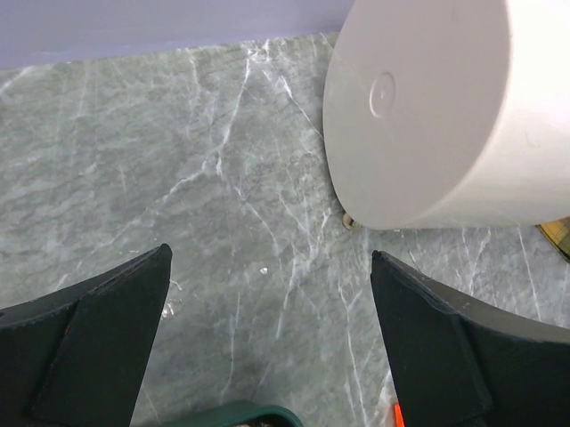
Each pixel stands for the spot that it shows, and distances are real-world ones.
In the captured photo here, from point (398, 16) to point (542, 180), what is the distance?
6.40 inches

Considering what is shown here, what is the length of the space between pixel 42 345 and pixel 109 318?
27 millimetres

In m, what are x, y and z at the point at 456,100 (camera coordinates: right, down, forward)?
(0.110, -0.073, 0.219)

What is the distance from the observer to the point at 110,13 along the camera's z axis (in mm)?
338

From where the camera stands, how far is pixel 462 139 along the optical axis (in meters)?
0.216

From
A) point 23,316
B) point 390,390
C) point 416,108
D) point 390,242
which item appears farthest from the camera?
point 390,242

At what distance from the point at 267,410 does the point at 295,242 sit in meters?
0.175

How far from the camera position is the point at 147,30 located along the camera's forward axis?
14.75 inches

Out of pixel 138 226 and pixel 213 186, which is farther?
pixel 213 186

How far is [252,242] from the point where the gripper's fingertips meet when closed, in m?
0.212

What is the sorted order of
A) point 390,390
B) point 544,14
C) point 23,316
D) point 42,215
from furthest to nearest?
point 390,390 > point 42,215 > point 544,14 > point 23,316

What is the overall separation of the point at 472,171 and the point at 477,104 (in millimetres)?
40

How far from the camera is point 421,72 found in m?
0.249

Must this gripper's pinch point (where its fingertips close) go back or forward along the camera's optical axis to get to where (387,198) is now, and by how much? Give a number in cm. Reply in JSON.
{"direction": "forward", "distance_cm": 14.2}

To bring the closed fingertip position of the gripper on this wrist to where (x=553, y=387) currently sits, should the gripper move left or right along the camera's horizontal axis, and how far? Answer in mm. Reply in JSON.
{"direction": "right", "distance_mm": 48}

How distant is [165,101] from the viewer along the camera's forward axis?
14.73 inches

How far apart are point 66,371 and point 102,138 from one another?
31.3 cm

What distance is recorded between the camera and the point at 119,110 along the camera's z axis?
0.355m

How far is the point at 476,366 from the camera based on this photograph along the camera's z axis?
6.9cm

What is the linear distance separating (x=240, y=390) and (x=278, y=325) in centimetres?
6.8

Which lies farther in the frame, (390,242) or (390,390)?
(390,242)

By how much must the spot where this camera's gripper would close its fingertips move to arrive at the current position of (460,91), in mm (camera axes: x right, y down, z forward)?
(116, -96, 67)

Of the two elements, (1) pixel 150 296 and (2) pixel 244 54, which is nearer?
(1) pixel 150 296

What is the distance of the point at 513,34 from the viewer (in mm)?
184

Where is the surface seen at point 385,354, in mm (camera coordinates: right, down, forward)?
(108, 149, 371)

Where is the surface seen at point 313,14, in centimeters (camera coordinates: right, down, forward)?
(4.0, -26.5, 45.6)

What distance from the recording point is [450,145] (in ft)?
0.739
